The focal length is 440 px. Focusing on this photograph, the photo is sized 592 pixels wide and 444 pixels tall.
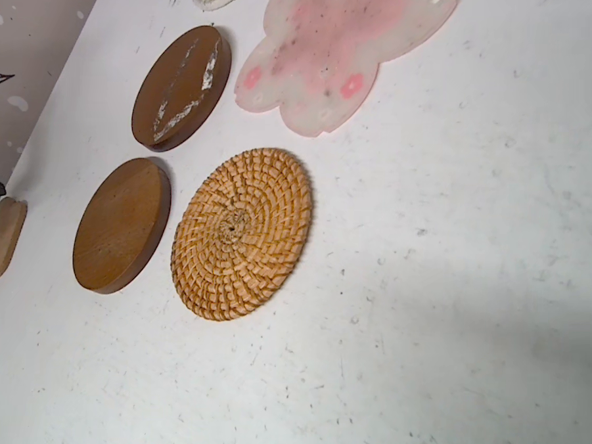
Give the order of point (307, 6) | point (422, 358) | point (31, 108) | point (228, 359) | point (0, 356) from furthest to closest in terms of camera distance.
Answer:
point (31, 108) > point (0, 356) > point (307, 6) > point (228, 359) > point (422, 358)

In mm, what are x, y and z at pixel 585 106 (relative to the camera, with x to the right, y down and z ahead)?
(115, -42, 194)

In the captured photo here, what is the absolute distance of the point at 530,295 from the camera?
0.175 meters

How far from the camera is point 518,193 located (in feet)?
0.634

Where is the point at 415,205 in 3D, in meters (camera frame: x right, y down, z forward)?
(0.055, -0.006, 0.217)

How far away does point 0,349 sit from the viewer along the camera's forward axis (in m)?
0.393

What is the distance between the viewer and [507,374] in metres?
0.167

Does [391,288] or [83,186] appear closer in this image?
[391,288]

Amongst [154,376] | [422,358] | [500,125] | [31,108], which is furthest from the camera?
[31,108]

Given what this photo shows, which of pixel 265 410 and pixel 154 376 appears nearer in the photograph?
pixel 265 410

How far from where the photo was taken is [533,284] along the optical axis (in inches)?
6.91

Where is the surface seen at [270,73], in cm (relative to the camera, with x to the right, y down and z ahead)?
(-2.0, -9.7, 32.1)

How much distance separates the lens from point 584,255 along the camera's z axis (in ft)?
0.561

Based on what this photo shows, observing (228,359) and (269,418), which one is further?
(228,359)

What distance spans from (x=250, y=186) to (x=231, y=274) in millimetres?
56

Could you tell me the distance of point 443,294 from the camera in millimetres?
192

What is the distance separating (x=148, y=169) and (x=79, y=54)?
1.115 ft

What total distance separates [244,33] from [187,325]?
225mm

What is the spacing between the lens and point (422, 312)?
193mm

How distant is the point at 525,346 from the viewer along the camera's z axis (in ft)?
0.551

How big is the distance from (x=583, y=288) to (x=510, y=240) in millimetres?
30

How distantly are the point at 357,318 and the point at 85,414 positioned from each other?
21.0 cm

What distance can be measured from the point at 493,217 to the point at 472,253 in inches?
0.64
